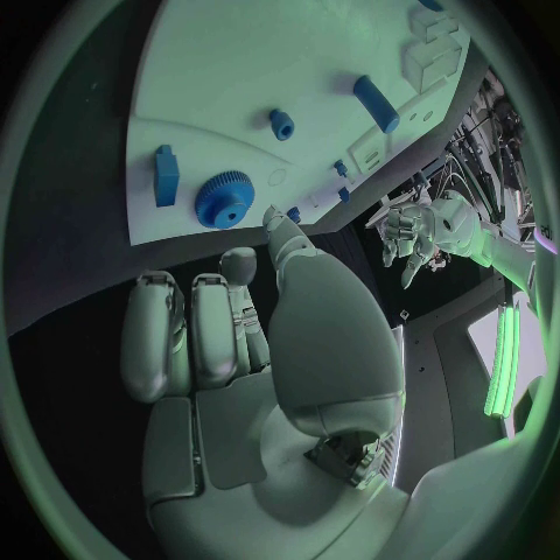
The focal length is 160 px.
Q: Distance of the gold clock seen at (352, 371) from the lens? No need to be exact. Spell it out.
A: No gold clock in this image
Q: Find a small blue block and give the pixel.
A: (167, 175)
